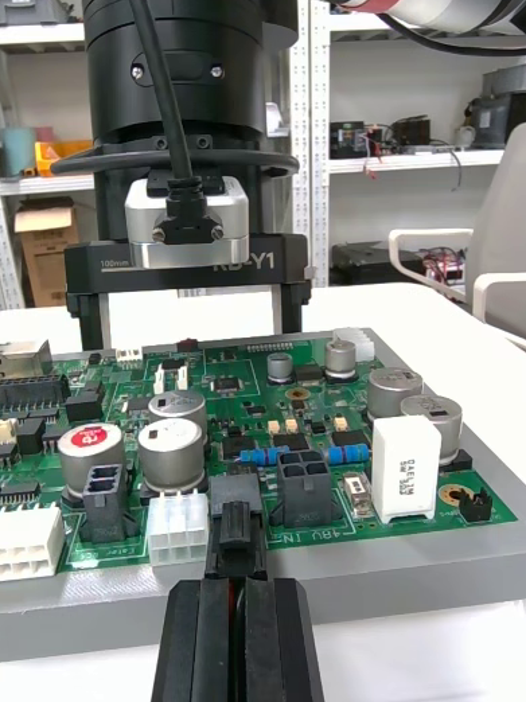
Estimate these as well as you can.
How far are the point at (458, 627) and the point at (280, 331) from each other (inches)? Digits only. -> 6.6
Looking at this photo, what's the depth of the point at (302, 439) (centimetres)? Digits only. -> 17.3
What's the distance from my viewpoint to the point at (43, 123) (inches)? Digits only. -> 97.2
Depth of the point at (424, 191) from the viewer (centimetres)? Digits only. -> 274.0
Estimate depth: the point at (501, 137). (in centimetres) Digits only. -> 252.6
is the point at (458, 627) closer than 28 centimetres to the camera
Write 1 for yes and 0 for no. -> 1
